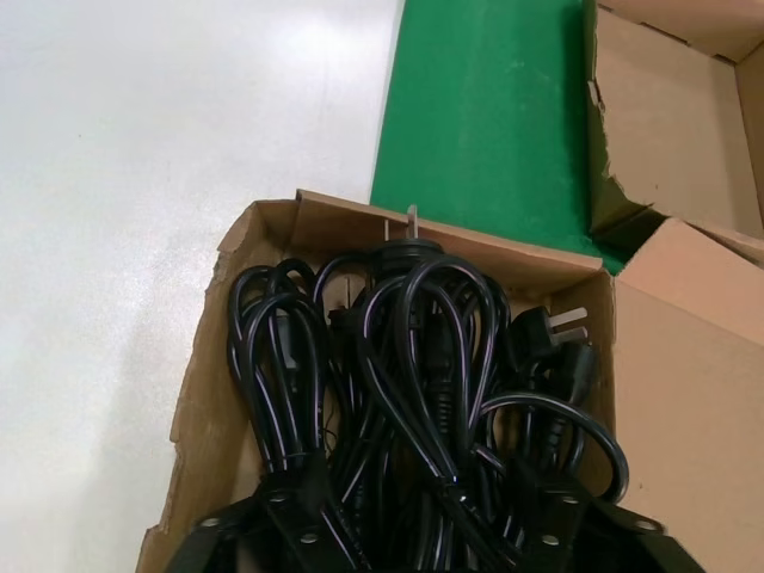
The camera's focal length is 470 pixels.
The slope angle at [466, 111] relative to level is 0 degrees.
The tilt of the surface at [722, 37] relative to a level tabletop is 81 degrees.
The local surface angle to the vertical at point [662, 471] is 76 degrees.
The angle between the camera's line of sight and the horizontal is 67 degrees.
